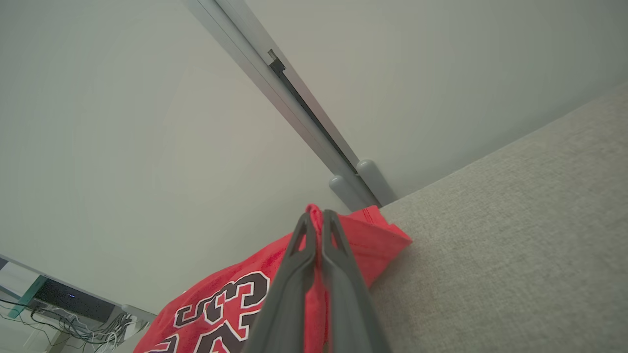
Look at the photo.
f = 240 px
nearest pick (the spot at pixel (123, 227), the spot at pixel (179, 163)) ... The spot at pixel (179, 163)
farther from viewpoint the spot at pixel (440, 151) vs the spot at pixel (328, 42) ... The spot at pixel (440, 151)
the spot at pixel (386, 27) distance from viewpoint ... 13.7 inches
